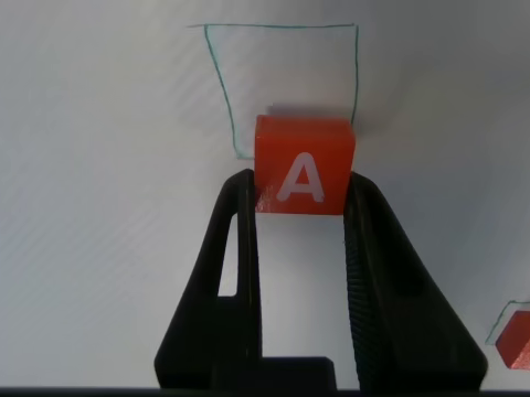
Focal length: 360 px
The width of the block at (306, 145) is 30 millimetres.
